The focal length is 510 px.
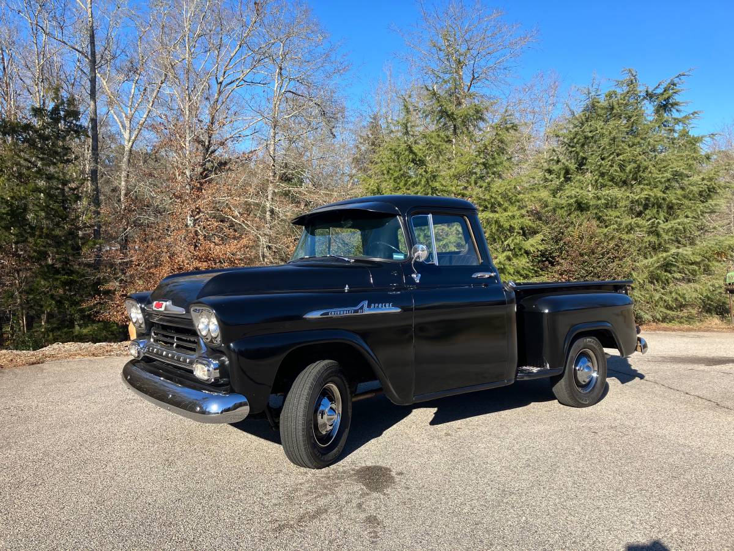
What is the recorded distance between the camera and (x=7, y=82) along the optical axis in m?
21.1

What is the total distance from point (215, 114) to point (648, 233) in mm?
15267

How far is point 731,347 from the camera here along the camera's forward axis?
33.6 ft

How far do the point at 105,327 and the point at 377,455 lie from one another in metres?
12.9

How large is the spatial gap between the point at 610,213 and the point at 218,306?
49.3 ft

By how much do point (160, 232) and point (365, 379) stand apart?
430 inches

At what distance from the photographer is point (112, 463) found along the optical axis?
383 cm

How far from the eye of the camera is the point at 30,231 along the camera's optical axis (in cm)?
1324

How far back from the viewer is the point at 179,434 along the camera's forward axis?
4.49 m

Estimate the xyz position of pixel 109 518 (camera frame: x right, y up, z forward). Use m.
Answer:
(-1.49, -1.40, 2.96)

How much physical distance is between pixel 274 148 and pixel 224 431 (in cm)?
1696

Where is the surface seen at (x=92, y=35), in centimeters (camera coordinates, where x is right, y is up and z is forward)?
(-1049, 916, 1956)

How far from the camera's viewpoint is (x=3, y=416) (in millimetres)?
4996

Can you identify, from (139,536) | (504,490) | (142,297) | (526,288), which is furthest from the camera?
(526,288)

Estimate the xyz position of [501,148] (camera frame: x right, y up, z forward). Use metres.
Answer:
(3.62, 3.40, 13.76)

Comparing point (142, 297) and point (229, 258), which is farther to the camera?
point (229, 258)

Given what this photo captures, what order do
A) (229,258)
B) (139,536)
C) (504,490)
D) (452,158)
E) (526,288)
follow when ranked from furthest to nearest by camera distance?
1. (452,158)
2. (229,258)
3. (526,288)
4. (504,490)
5. (139,536)

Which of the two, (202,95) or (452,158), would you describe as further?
(202,95)

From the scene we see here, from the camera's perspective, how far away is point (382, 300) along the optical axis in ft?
13.0

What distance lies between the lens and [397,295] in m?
4.07

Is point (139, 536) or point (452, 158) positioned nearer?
point (139, 536)

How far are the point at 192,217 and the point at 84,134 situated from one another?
6048 millimetres

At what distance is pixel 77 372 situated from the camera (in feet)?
23.4
